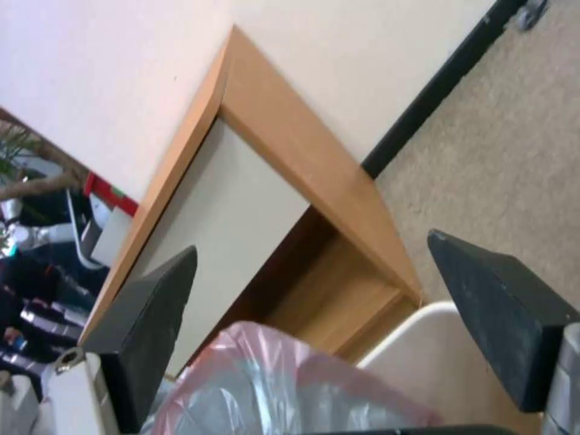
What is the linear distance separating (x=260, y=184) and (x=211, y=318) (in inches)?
8.31

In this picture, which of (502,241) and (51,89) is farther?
(51,89)

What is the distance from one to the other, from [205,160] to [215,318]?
0.23 metres

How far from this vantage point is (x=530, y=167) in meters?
0.51

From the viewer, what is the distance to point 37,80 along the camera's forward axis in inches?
24.43

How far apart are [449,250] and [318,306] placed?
21.64 inches

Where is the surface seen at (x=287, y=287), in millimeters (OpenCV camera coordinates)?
(-7, 133, 758)

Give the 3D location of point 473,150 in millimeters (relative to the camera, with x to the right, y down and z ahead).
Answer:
(376, -106, 602)

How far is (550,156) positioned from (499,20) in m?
0.33

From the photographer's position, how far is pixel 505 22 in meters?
0.67

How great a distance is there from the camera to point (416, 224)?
0.63 meters

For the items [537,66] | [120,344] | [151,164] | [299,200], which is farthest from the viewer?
[151,164]

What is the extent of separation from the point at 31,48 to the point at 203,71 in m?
0.34

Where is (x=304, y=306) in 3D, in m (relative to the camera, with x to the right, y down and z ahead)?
(0.032, 0.150, 0.678)

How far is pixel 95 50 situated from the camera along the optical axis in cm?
60.7

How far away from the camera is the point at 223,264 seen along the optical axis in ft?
1.49

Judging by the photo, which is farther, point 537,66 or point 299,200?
point 537,66

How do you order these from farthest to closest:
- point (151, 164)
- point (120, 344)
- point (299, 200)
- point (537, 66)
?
point (151, 164)
point (537, 66)
point (299, 200)
point (120, 344)

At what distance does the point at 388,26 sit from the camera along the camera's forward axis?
662 mm

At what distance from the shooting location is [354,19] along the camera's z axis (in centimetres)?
64.6

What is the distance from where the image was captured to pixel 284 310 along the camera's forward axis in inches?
28.87

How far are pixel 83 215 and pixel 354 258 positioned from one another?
6.048ft

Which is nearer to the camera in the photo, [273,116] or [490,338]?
[490,338]
